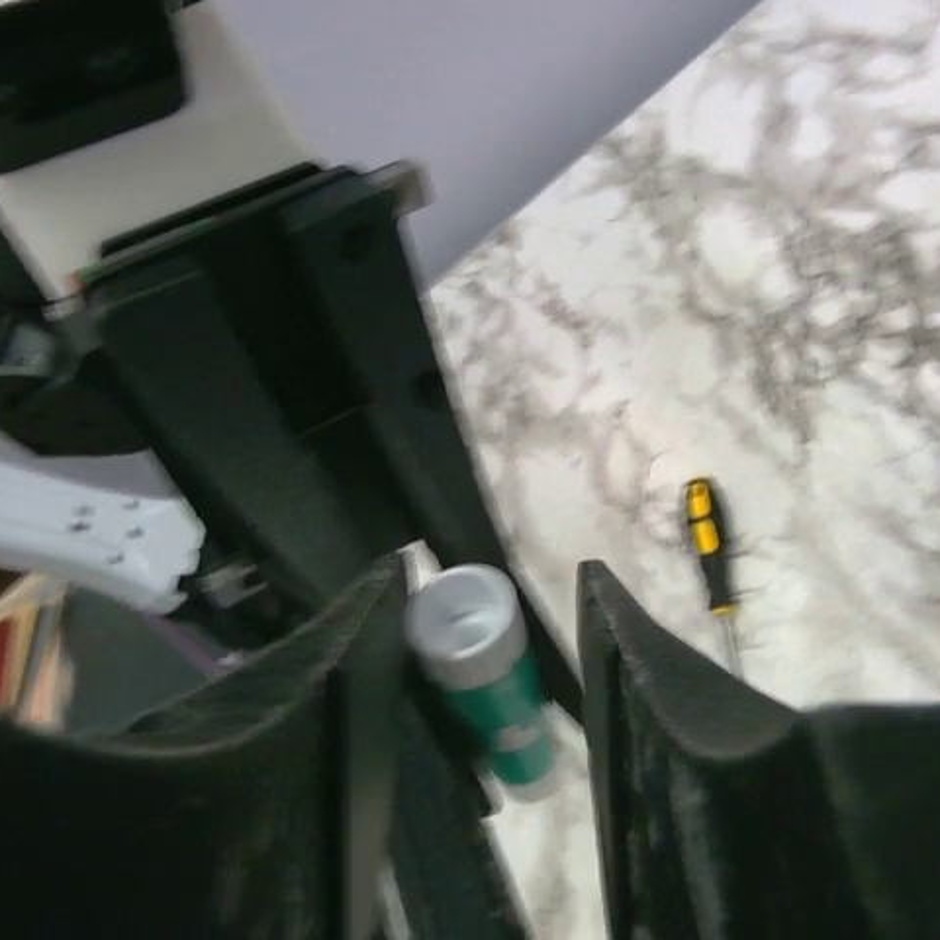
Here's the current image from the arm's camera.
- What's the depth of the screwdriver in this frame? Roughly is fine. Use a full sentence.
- In camera coordinates, the screwdriver has a depth of 45 cm.
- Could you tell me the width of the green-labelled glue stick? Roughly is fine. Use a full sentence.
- To grasp the green-labelled glue stick, the gripper must open about 2 cm.
